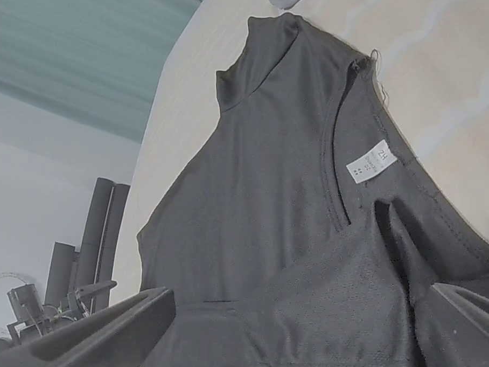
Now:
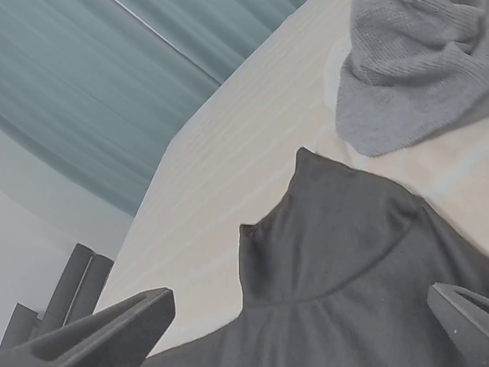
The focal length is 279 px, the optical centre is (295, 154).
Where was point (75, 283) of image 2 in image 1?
[103, 213]
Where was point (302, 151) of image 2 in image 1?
[250, 19]
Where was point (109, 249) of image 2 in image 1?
[125, 176]
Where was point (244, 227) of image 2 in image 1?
[218, 72]
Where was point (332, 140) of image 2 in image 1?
[269, 7]
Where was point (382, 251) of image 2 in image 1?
[283, 49]
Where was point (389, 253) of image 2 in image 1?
[287, 50]
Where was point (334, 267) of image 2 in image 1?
[264, 69]
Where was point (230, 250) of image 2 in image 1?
[215, 98]
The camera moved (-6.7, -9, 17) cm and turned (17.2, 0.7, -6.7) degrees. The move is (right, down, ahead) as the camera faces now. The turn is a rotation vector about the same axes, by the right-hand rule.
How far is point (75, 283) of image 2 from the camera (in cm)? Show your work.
Match in image 1: (103, 213)
Lens distortion: too large to triangulate
Depth by eye ~ 162.3 cm
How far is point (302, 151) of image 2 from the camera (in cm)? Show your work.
Match in image 1: (250, 19)
Lens distortion: too large to triangulate
Depth by eye ~ 30.9 cm
